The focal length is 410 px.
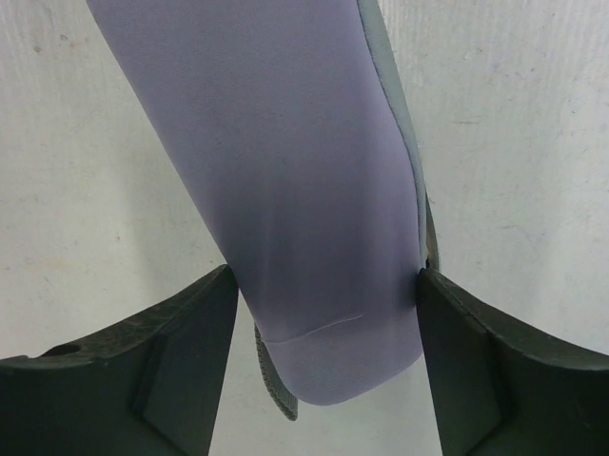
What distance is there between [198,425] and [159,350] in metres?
0.04

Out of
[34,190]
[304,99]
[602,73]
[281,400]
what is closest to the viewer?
[304,99]

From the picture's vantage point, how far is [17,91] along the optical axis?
6.57 inches

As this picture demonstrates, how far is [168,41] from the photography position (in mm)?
112

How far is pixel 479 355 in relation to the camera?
0.08 m

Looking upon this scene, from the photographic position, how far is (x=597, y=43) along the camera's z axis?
6.08 inches

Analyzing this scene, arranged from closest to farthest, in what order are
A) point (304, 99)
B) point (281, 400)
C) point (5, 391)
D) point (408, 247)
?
point (5, 391), point (304, 99), point (408, 247), point (281, 400)

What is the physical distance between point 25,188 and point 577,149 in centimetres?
23.7

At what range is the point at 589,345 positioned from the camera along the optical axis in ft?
0.68

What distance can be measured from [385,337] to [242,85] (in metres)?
0.10

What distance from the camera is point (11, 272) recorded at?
196mm

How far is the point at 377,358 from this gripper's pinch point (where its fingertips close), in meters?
0.04

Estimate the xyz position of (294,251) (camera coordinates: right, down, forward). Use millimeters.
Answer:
(-3, 7, 133)

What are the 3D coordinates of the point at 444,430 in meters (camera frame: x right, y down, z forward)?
(0.038, 0.055, 0.108)

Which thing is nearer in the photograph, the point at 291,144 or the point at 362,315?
the point at 291,144

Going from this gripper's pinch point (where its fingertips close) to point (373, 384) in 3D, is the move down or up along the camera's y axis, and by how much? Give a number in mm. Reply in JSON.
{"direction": "down", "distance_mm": 42}

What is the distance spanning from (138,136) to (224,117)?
70 millimetres

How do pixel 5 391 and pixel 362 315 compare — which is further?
pixel 362 315

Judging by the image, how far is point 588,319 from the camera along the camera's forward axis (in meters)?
0.20

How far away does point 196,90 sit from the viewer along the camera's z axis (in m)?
0.12

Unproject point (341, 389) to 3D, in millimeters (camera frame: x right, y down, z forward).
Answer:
(14, 61, 156)

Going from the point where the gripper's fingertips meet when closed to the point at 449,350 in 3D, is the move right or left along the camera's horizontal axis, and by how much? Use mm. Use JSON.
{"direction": "right", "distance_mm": 29}

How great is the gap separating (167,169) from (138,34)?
0.236 ft

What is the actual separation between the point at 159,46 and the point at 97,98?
0.226 feet

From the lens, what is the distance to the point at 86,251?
0.627 feet

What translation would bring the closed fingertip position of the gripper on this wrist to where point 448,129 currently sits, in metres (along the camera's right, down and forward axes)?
(0.053, -0.059, 0.019)

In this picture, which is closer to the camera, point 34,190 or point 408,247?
point 408,247
